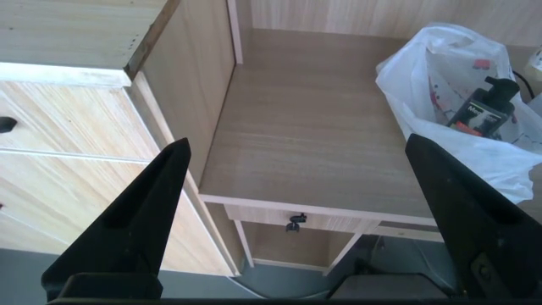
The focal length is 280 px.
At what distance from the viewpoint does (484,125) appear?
442mm

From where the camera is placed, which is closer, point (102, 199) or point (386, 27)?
point (102, 199)

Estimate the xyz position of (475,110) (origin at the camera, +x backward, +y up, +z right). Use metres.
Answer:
(-0.439, 0.075, 0.328)

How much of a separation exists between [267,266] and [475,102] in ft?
2.790

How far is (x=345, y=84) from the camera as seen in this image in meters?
0.587

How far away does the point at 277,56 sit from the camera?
63.6 cm

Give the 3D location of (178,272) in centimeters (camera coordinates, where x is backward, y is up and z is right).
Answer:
(-104.1, -42.4, -33.4)

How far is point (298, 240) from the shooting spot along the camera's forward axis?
994 mm

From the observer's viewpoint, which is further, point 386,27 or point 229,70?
point 386,27

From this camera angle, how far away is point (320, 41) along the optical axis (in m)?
0.667

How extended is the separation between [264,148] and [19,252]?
1.220 metres

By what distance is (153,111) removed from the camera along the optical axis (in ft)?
0.955

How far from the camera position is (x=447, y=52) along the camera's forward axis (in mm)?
540

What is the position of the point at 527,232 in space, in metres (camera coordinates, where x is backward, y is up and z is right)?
(-0.073, -0.019, 0.068)

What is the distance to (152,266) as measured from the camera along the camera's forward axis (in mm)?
93

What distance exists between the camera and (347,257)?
3.478 feet

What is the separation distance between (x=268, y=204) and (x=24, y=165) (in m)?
0.357

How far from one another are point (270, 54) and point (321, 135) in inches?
9.85

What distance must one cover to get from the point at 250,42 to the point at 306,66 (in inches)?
6.03

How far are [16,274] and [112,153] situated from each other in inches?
45.48

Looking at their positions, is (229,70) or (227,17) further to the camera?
(229,70)

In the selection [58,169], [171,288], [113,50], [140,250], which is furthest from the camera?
[171,288]

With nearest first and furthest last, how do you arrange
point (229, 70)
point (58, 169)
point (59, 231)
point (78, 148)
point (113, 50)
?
point (113, 50)
point (78, 148)
point (58, 169)
point (229, 70)
point (59, 231)
